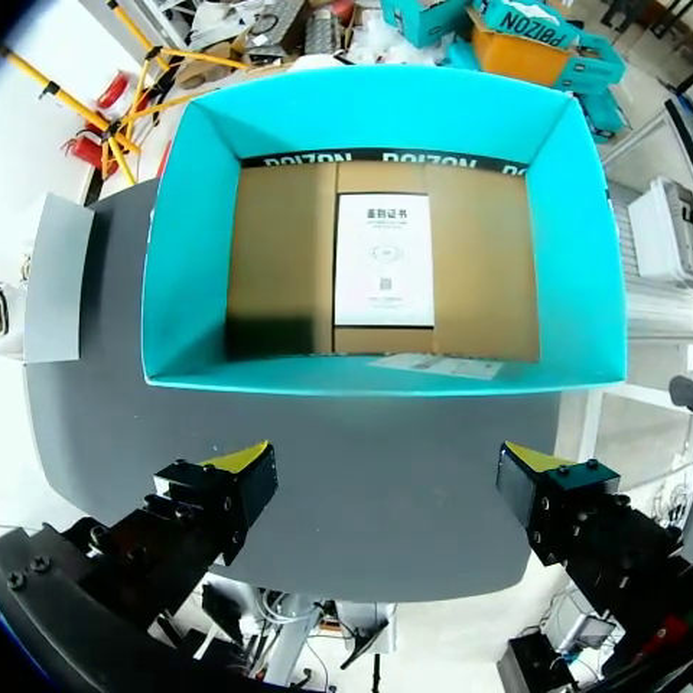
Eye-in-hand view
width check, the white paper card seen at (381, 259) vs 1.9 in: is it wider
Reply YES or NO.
YES.

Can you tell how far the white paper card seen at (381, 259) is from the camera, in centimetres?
Around 34.4 cm.

